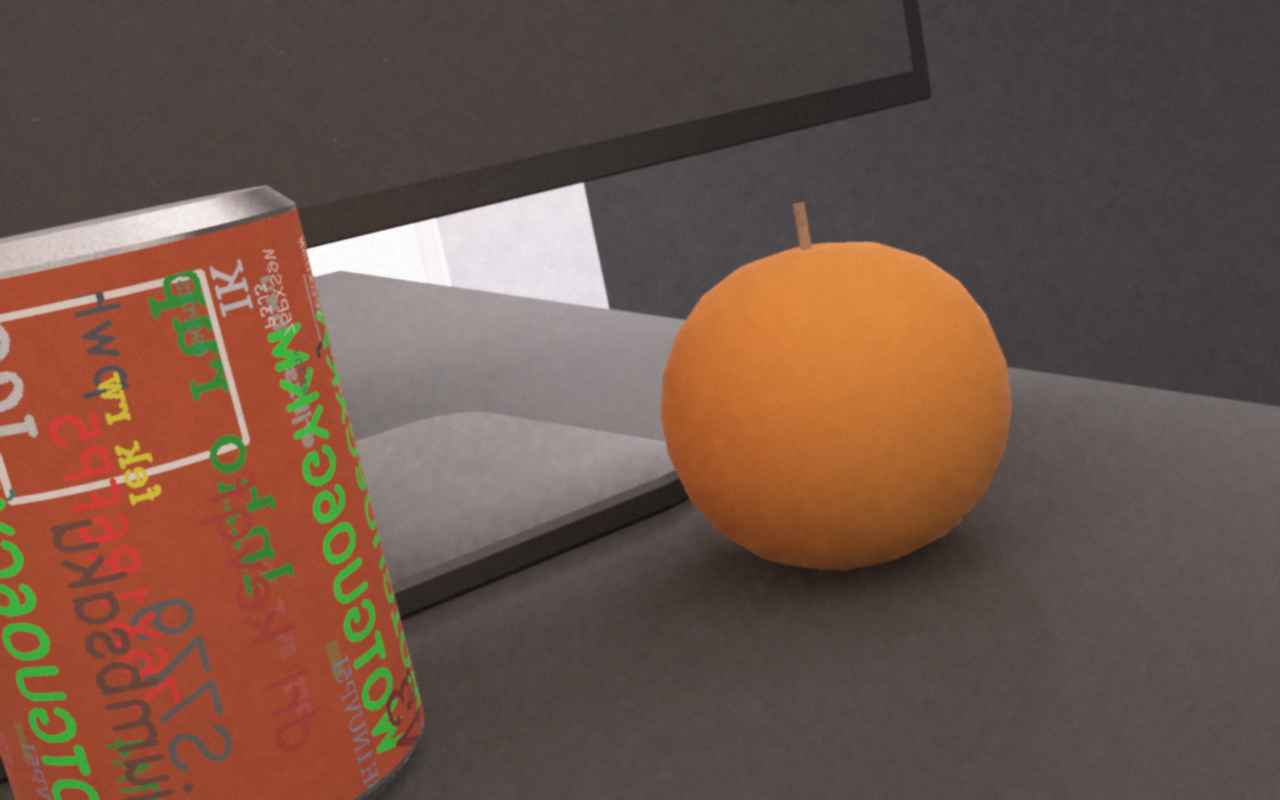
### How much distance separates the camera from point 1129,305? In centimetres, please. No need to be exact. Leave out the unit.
79

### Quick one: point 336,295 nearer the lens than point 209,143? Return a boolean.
False

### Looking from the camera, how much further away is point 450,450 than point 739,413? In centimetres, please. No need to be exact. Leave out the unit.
18

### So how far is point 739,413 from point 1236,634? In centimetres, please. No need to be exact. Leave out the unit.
10

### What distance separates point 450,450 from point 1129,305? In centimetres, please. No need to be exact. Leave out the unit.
49

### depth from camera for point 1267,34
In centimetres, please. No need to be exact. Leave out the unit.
66

